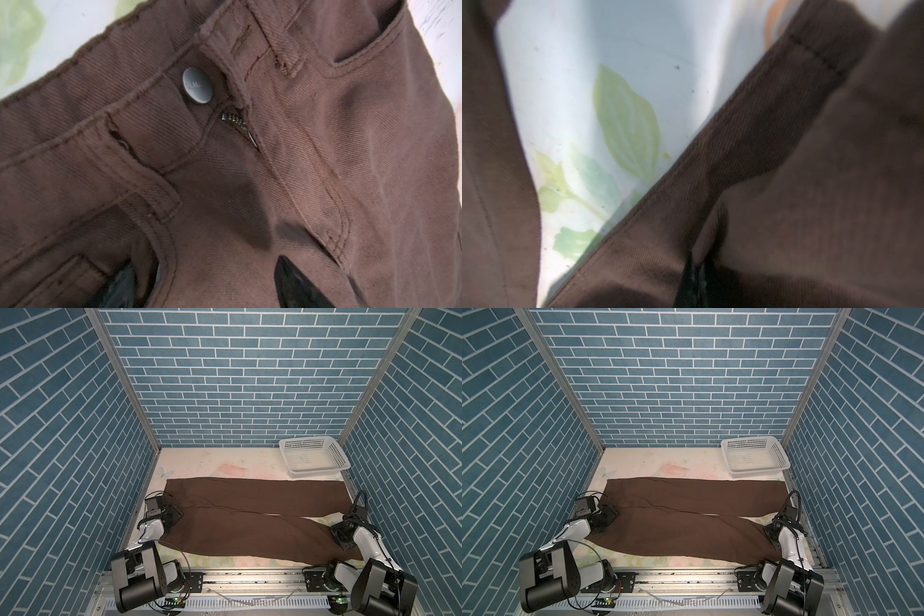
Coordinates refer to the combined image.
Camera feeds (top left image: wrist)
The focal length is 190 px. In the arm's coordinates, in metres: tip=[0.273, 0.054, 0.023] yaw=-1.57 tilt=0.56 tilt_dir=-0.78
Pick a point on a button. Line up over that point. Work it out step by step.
Button: pixel (198, 84)
Spot straight below the gripper: (203, 263)
Error right in the picture ≈ -0.002 m
Error up in the picture ≈ 0.083 m
Picture right, in the arm's axes = (cos(yaw), sin(yaw)) = (cos(-1.57), sin(-1.57)) = (0.001, -1.000)
Picture up, in the arm's axes = (-sin(yaw), cos(yaw)) = (1.000, 0.001)
Move = error right × picture right + error up × picture up = -0.002 × (0.001, -1.000) + 0.083 × (1.000, 0.001) = (0.083, 0.002) m
Goal = tip + move = (0.273, 0.054) + (0.083, 0.002) = (0.356, 0.056) m
Distance to move = √(0.083² + 0.002²) = 0.083 m
Already lined up (within 0.02 m)? 0.083 ≥ 0.02, so no
